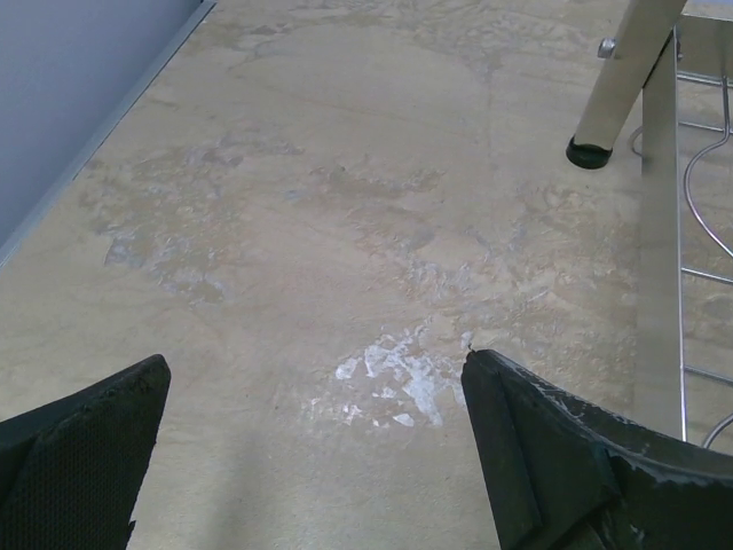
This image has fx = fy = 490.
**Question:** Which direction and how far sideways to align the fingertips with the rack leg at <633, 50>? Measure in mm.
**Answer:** 136 mm right

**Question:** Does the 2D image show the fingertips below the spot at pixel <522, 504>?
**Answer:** No

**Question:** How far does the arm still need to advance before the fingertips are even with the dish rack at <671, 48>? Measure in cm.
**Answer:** ~13.3 cm

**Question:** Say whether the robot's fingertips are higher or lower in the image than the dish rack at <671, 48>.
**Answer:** Lower

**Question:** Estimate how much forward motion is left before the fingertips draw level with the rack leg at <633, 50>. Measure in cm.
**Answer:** ~14.3 cm

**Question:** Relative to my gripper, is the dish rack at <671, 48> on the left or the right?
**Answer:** Right

